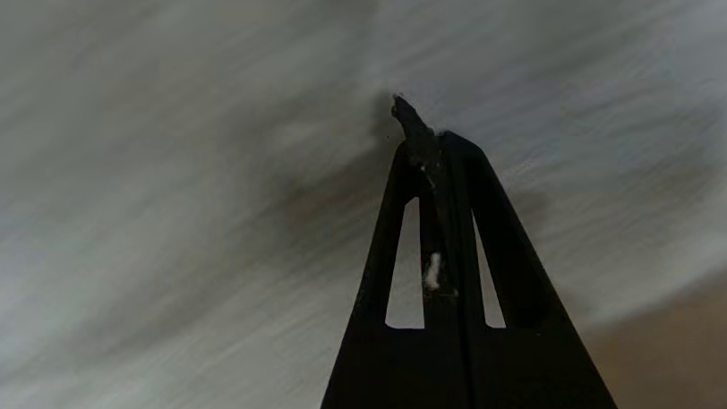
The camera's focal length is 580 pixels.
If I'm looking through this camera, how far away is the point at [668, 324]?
25.5 cm
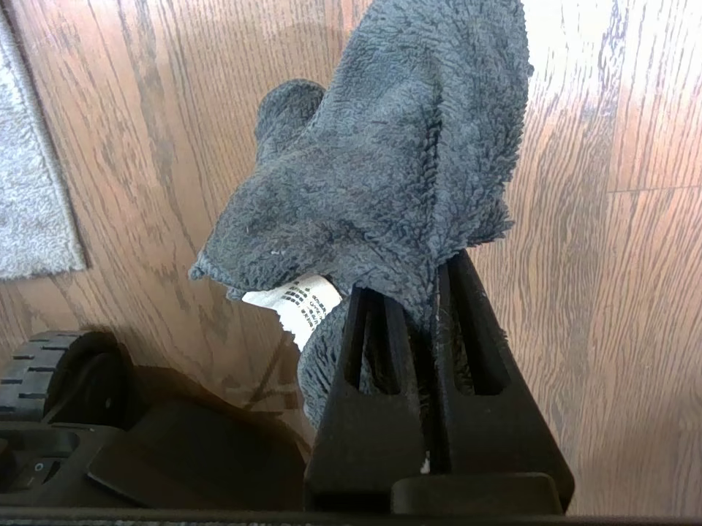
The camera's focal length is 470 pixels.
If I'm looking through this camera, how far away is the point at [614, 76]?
37.1 cm
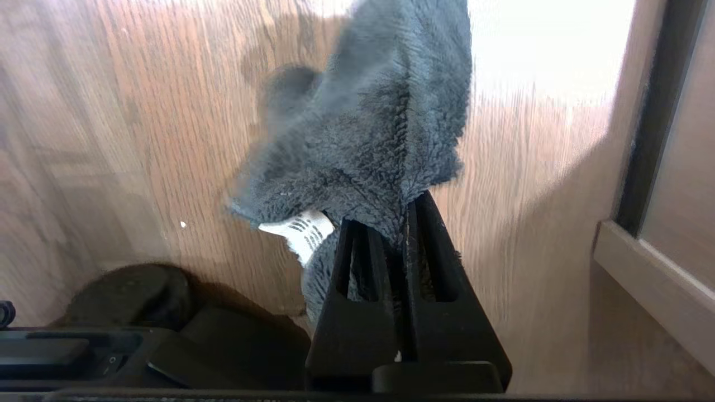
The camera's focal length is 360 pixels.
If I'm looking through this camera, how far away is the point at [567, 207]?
44.2 cm
